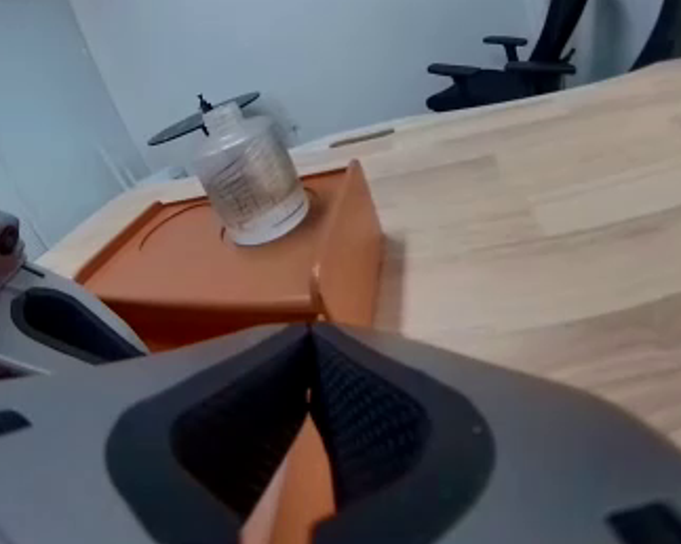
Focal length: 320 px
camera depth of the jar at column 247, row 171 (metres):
0.188
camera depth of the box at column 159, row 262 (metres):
0.240
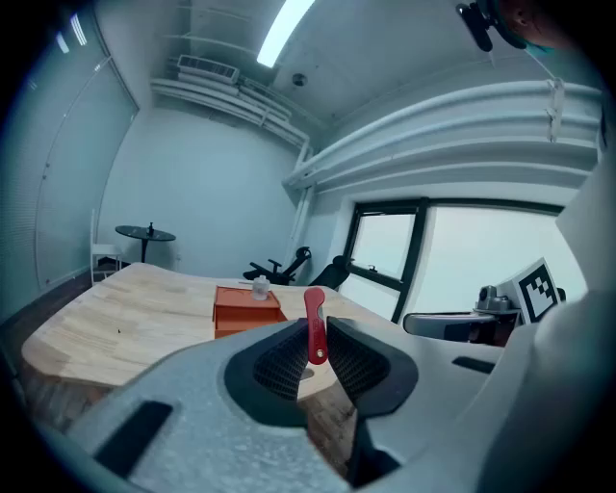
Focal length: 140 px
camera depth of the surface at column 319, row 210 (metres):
2.240
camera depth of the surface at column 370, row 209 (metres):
1.763
